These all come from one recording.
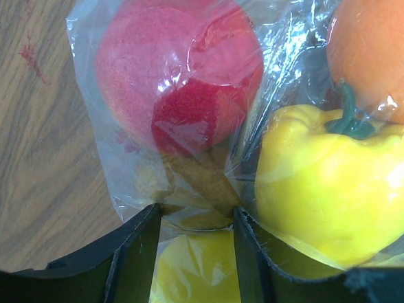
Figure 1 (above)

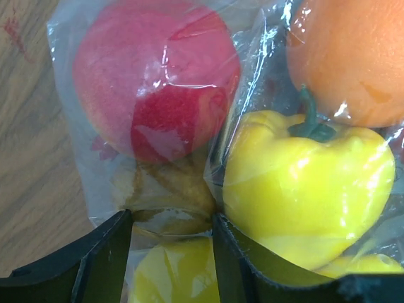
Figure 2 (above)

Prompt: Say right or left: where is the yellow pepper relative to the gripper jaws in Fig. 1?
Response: Right.

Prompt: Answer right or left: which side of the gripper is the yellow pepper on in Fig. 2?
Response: Right.

